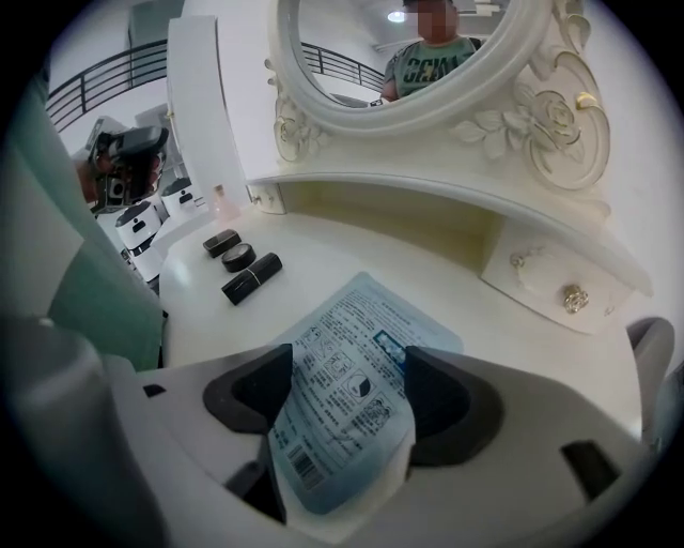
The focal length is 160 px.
Q: Which of the black lipstick seen at [253, 278] or the square black compact seen at [222, 243] is the shorter distance from the camera?
A: black lipstick
Q: depth from camera for the spot at [249, 280]
Answer in meters.
A: 0.167
Q: Guess how far the spot at [350, 177] is from the lens. Answer in meters.
A: 0.186
